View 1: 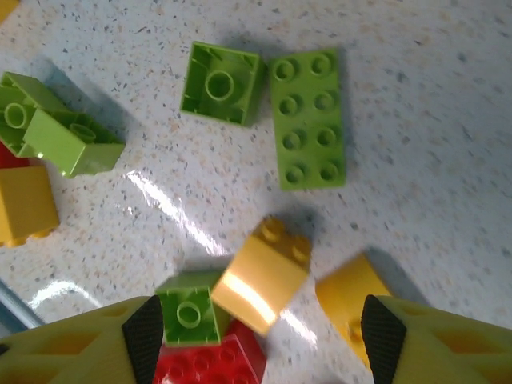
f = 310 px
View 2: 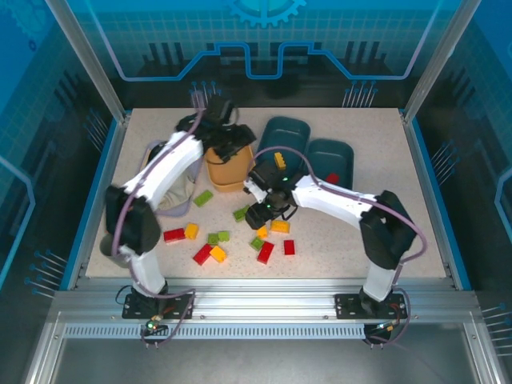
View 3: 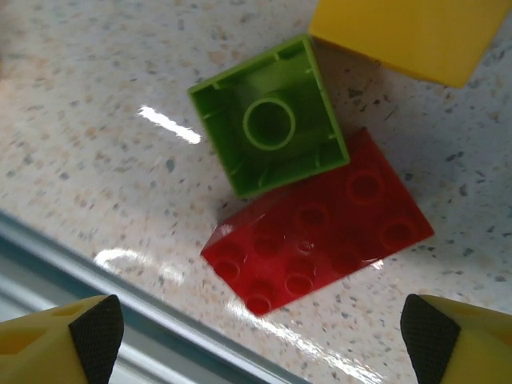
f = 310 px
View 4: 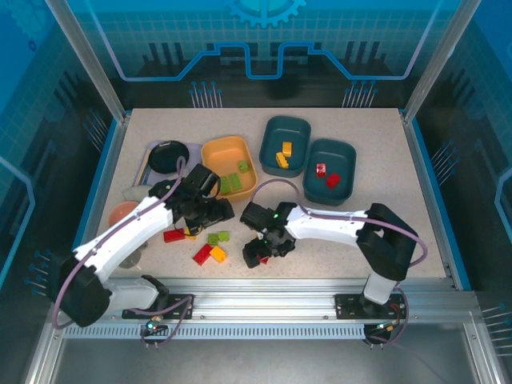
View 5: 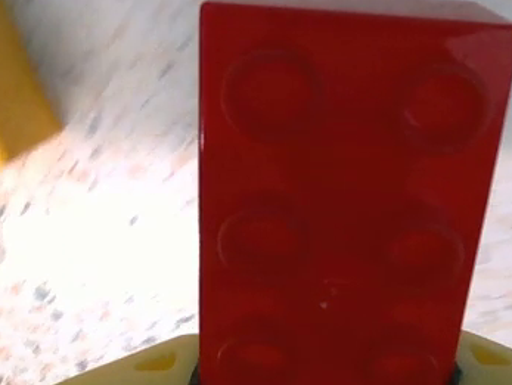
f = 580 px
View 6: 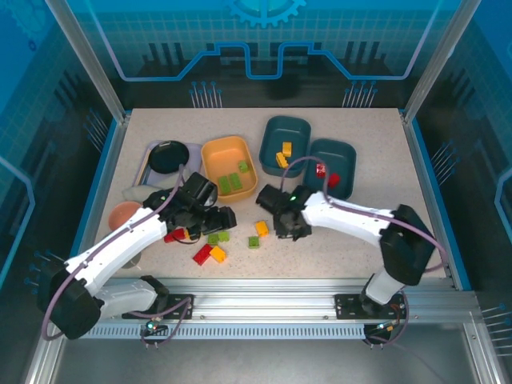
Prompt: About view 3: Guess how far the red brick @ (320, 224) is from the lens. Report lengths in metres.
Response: ~0.087m

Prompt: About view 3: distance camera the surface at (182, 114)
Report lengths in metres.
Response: ~0.105m

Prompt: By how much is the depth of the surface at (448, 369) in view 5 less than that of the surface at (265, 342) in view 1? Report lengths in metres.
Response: 0.111m

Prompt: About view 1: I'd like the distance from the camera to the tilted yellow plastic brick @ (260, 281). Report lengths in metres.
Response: ~0.140m

